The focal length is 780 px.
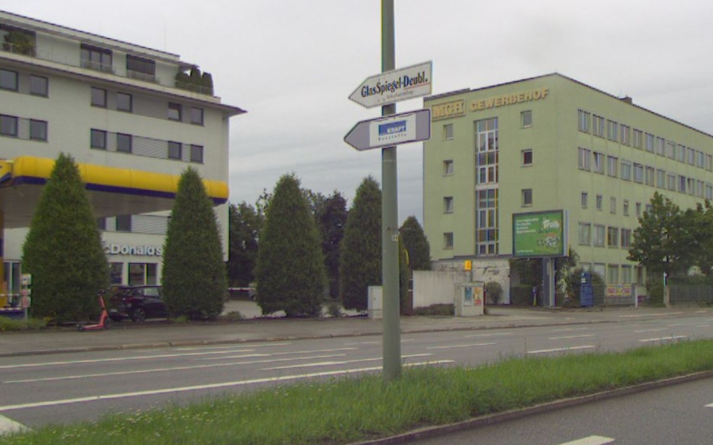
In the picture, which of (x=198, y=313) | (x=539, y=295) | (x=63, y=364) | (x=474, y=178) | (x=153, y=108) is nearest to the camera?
(x=63, y=364)

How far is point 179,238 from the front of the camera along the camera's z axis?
28638 mm

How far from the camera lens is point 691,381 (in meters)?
10.9

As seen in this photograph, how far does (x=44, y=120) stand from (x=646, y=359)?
48556 millimetres

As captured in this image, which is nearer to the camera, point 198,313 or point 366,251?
point 198,313

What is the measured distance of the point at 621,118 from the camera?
76396mm

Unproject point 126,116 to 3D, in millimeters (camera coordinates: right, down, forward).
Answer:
(-16295, -7177, 56551)

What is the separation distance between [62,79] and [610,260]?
50.4 metres

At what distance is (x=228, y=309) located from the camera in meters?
30.2

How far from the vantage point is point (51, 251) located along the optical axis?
2472 cm

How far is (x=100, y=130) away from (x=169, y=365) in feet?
148

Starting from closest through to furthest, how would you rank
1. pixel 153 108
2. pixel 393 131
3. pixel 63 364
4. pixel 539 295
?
pixel 393 131 → pixel 63 364 → pixel 539 295 → pixel 153 108

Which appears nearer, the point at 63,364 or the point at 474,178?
the point at 63,364

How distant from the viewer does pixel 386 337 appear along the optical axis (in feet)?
27.5

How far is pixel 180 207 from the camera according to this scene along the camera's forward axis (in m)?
29.0

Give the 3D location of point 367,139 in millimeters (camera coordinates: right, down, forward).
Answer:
(124, -873, 8637)

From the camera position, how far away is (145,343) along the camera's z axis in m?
19.6

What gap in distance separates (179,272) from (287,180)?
673cm

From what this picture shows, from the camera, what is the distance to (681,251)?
197 feet

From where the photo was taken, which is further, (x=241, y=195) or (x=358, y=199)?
(x=241, y=195)

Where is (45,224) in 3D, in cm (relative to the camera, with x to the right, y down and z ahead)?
(-977, 7, 2499)

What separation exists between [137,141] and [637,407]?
52437 millimetres

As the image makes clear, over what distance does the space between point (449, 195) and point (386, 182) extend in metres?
67.6
